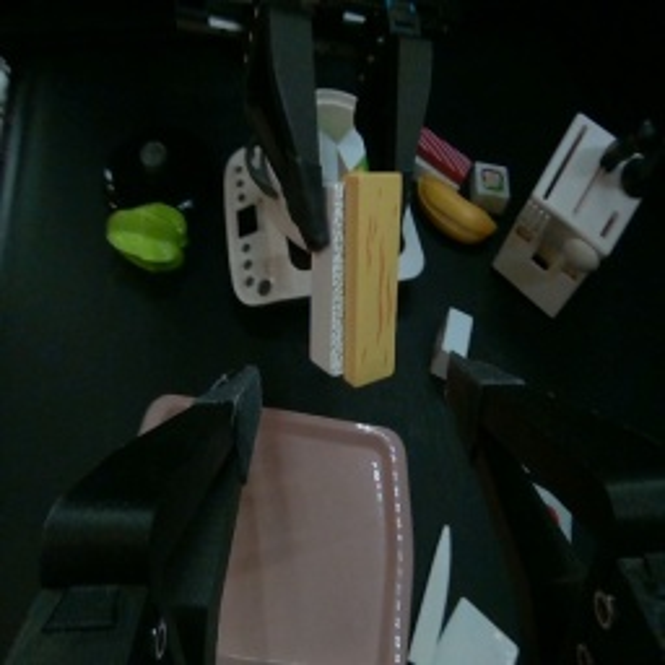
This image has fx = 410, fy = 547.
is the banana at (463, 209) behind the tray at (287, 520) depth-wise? Yep.
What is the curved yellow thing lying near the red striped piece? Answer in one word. Banana
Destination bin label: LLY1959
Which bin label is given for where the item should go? Bin label LLY1959
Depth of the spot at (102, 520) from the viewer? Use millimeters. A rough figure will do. Relative to the camera, the spot at (102, 520) sits at a depth of 72mm.
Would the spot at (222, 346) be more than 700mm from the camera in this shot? Nope.
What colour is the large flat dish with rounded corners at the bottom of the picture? The dish is pink.
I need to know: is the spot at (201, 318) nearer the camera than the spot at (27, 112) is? Yep.
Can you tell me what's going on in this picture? Black robot grippers are over a dark surface scattered with toy food and kitchen items, and one pair of jaws is at a white and yellow block.
